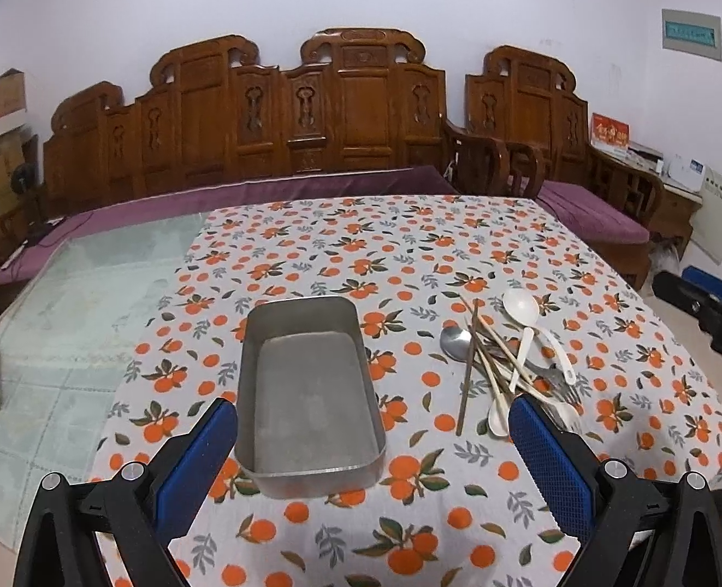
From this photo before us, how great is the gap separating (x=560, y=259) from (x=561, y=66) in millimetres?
1363

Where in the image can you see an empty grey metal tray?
(314, 466)

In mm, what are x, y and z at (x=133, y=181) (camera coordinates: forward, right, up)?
(1252, -1071, 531)

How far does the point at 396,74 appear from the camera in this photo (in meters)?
1.204

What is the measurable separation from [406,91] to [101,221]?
4.639ft

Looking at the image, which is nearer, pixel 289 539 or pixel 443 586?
pixel 443 586

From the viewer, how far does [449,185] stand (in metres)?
1.184

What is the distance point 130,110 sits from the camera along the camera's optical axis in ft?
3.682

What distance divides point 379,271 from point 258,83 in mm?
1169

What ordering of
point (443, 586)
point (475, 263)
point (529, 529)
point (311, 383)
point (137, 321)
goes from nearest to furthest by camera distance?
point (443, 586), point (529, 529), point (311, 383), point (137, 321), point (475, 263)

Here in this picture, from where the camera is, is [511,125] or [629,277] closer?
[629,277]

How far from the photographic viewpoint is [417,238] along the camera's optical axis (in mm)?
618

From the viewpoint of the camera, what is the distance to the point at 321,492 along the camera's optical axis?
0.802 feet

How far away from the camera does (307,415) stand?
315 millimetres

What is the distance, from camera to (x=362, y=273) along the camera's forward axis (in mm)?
524

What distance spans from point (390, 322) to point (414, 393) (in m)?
0.114

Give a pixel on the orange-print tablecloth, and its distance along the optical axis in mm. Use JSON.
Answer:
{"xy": [374, 239], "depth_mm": 614}

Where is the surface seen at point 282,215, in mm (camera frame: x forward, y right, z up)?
(710, -172, 171)

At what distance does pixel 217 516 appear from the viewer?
0.739 ft
